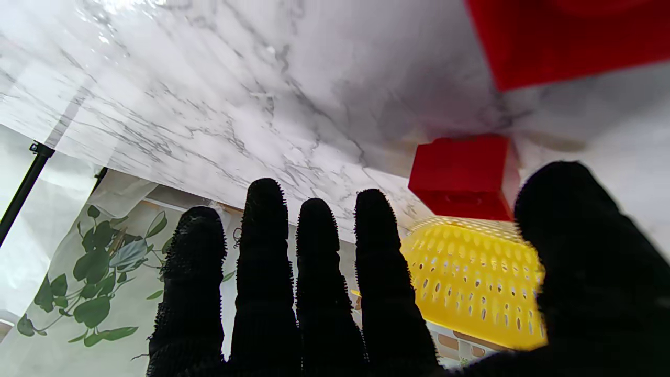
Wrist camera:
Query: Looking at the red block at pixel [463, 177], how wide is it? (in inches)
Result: 1.2 inches
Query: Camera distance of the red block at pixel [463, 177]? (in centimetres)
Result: 9.8 centimetres
